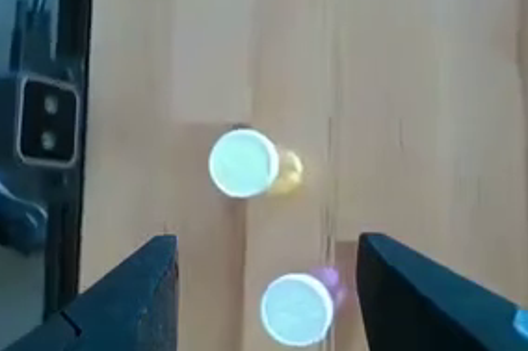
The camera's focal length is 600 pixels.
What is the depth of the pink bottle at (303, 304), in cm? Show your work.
Physical span ≈ 2.7 cm
Edge pixels: (288, 273), (321, 339)
Span in pixels = √((321 - 288)² + (339 - 273)²) = 74 px
Distance = focal length · physical span / span in pixels = 600 · 2.7 / 74 = 21.9 cm
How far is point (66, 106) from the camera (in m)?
0.312
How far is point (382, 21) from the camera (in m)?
0.282
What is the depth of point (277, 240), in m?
0.290
